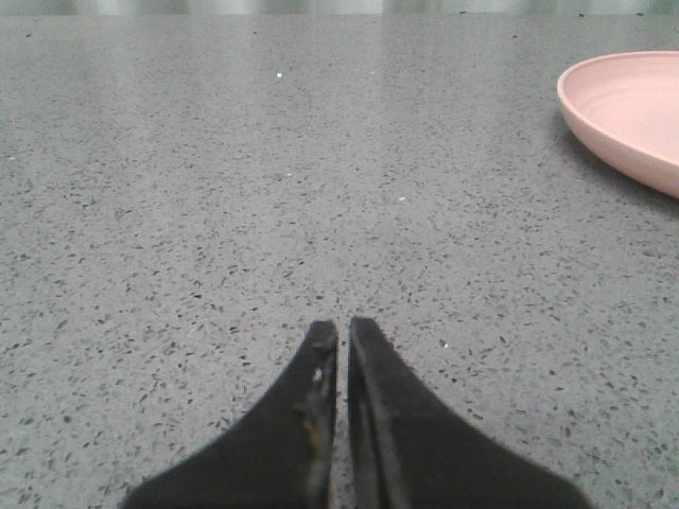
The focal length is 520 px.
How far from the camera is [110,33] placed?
52.8 centimetres

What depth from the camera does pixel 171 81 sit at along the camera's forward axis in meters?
0.411

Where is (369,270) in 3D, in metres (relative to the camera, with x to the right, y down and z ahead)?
(0.012, 0.015, 0.214)

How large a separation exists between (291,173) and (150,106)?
5.62 inches

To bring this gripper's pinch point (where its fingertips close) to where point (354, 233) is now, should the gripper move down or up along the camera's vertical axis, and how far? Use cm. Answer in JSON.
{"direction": "up", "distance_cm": 3.3}

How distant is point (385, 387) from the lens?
3.23 inches

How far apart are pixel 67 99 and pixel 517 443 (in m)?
0.368

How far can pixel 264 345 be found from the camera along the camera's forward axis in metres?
0.181

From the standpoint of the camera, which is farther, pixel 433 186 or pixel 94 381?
pixel 433 186

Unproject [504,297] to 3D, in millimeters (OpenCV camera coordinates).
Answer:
(63, 25, 201)

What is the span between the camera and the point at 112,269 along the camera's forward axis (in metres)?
0.215

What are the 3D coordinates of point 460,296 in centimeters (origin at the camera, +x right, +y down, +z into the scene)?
(4.6, 2.4, 20.2)

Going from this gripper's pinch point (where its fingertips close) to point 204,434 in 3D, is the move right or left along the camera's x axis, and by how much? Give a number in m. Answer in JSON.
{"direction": "left", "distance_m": 0.039}

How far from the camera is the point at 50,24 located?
55.6 centimetres

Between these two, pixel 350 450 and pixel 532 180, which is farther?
pixel 532 180

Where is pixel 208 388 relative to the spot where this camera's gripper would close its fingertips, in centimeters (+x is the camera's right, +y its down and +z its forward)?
(-4.1, 1.6, 4.9)

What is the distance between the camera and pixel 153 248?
22.7 cm

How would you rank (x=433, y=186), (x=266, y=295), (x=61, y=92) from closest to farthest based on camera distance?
(x=266, y=295)
(x=433, y=186)
(x=61, y=92)

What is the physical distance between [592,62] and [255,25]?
1.135 feet

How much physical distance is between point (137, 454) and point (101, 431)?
15 millimetres

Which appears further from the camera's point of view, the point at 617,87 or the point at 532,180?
the point at 617,87

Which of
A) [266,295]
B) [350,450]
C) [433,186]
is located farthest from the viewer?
[433,186]

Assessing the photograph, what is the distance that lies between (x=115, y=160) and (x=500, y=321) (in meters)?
0.225

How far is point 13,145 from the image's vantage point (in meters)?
0.313

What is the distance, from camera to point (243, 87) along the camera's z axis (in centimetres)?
40.0

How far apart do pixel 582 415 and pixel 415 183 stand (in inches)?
5.74

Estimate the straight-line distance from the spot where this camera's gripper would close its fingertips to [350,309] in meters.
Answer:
0.080
